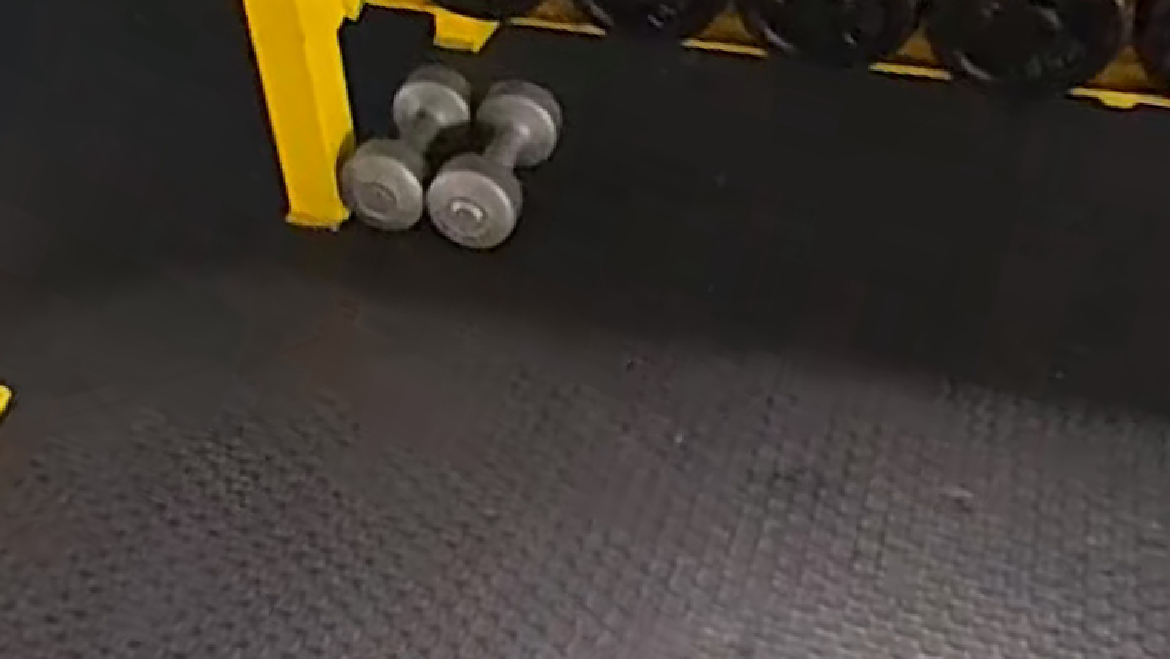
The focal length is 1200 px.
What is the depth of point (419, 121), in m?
1.247
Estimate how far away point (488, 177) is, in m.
1.245
